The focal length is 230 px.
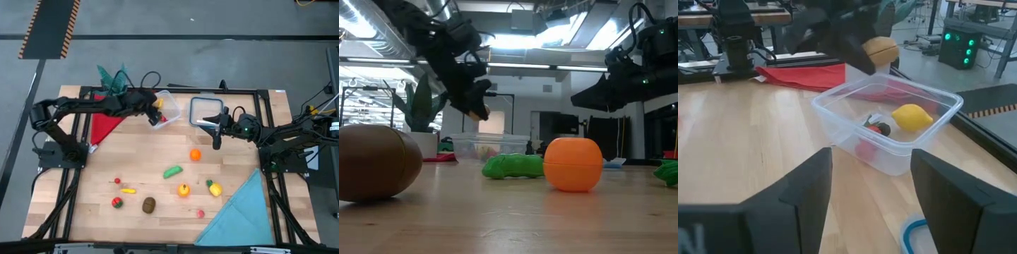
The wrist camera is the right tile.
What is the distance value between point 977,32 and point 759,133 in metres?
3.273

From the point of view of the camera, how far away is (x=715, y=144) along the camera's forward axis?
356mm

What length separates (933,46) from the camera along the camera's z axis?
3.602 metres

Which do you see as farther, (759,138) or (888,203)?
(759,138)

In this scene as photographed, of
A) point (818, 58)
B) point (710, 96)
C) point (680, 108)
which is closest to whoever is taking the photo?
point (680, 108)

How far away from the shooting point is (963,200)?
6.5 cm

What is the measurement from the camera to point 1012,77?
109.98 inches

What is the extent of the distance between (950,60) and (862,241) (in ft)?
11.233

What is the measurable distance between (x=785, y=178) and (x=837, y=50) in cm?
24.7

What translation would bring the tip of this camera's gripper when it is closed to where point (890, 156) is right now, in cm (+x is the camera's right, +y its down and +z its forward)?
(4.0, 1.8, 16.4)

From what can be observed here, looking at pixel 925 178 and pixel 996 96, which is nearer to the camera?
pixel 925 178

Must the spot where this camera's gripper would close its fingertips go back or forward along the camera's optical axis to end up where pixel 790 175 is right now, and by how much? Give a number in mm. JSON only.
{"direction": "back", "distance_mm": 31}

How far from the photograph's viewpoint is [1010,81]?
266.9 cm

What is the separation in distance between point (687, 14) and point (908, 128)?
5.998 ft

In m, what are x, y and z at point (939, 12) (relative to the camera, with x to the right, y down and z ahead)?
(1.550, -1.931, 3.780)

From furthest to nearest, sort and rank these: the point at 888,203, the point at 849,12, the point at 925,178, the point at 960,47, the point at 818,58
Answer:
1. the point at 960,47
2. the point at 818,58
3. the point at 849,12
4. the point at 888,203
5. the point at 925,178

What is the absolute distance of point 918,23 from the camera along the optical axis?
4.313 meters

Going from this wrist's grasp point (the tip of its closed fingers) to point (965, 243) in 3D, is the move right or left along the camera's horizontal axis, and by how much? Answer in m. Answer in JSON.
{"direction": "right", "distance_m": 0.023}

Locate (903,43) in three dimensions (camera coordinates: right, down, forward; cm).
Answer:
(94.1, -140.4, 379.6)

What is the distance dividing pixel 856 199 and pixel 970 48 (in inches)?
129.09

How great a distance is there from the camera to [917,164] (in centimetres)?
9.9

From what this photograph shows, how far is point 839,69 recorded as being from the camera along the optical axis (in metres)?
0.615

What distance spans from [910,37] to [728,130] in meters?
4.012

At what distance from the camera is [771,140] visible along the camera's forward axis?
36.5 centimetres

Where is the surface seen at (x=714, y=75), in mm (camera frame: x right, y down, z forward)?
(-321, -124, 552)

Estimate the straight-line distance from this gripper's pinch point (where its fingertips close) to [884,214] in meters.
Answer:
0.166

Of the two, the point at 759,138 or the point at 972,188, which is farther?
the point at 759,138
